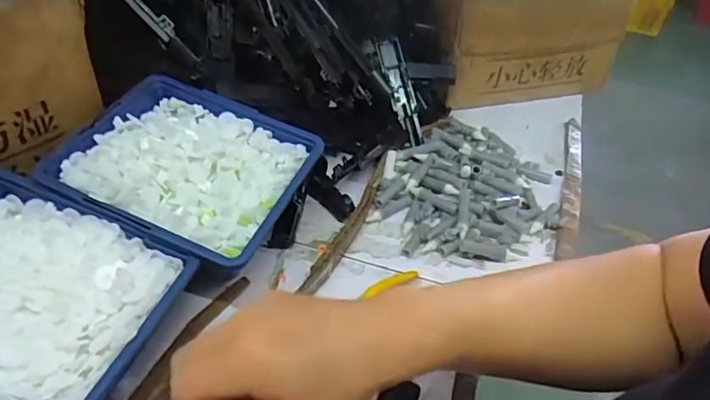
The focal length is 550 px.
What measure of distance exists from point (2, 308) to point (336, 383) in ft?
0.664

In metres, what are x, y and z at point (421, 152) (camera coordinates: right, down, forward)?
(0.063, -0.046, 0.522)

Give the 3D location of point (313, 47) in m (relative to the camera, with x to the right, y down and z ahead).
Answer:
(-0.039, -0.140, 0.504)

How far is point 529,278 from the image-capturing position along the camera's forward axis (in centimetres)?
34.3

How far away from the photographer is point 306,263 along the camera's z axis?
1.417 feet

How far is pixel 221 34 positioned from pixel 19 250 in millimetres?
264

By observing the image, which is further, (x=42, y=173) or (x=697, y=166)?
(x=697, y=166)

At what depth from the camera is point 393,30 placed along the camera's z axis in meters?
0.563

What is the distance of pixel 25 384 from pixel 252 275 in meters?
0.164

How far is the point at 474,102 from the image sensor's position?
0.622m

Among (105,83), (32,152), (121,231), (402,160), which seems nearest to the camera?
(121,231)

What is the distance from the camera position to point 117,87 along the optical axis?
1.558 feet

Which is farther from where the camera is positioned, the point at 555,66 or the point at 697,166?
the point at 697,166

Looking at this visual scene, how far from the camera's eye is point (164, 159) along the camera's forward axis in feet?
1.350

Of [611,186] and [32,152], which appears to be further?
[611,186]

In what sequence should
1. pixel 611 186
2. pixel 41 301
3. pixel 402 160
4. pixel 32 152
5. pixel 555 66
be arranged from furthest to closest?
pixel 611 186 > pixel 555 66 > pixel 402 160 > pixel 32 152 > pixel 41 301

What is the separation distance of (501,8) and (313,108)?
0.695ft

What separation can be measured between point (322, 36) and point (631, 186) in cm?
138.5

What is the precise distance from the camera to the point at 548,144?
0.577m

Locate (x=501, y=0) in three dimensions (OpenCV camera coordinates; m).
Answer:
(0.142, -0.194, 0.532)

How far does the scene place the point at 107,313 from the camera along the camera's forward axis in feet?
1.072

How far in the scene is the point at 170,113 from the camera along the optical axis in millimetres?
460

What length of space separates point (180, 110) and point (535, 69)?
38.4 centimetres
